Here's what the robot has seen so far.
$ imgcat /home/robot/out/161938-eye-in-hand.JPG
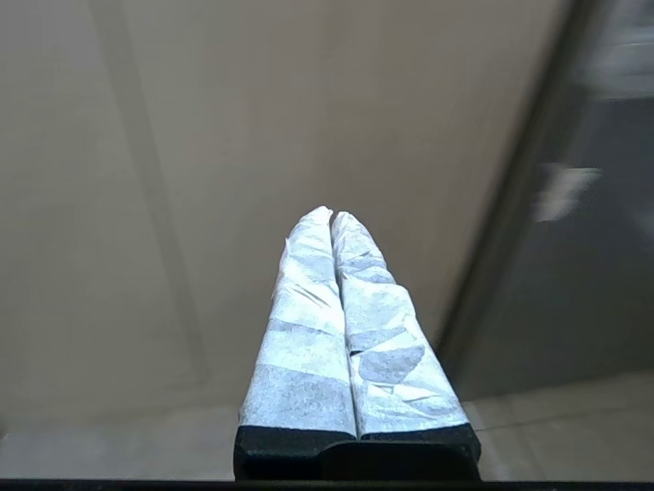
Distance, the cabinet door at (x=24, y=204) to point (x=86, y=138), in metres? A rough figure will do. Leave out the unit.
0.16

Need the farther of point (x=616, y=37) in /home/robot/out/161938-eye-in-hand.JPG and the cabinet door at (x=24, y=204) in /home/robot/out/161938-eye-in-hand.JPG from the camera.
cabinet door at (x=24, y=204) in /home/robot/out/161938-eye-in-hand.JPG

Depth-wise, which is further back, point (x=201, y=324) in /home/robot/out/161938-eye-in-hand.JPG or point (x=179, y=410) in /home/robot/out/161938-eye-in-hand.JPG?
point (x=179, y=410) in /home/robot/out/161938-eye-in-hand.JPG

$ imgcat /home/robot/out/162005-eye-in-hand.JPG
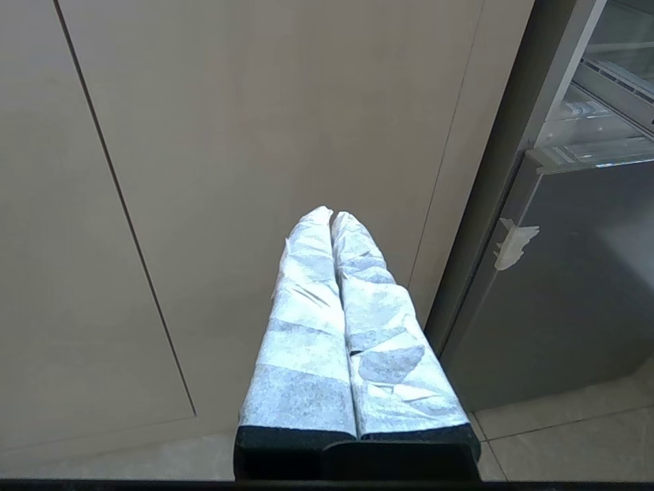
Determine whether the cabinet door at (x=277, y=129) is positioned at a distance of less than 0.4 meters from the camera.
no

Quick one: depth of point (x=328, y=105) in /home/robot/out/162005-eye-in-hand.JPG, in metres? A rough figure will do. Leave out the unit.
0.63

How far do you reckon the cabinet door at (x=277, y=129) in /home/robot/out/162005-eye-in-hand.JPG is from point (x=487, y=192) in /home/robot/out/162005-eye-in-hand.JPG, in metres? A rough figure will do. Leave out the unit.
0.43

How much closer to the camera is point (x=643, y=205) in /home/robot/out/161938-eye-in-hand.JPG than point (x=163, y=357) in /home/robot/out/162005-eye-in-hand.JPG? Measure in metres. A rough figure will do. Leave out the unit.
0.13

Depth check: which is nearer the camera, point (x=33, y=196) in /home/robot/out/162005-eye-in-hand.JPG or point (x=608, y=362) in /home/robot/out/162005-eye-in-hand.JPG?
point (x=33, y=196) in /home/robot/out/162005-eye-in-hand.JPG

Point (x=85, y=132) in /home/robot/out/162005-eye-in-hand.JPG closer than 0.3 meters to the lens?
no

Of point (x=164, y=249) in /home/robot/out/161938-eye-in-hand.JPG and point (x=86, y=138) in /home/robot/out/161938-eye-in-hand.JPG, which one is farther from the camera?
point (x=164, y=249) in /home/robot/out/161938-eye-in-hand.JPG

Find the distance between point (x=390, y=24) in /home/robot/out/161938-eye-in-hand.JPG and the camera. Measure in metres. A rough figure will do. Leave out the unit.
0.58

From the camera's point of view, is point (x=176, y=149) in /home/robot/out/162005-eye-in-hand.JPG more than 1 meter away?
no

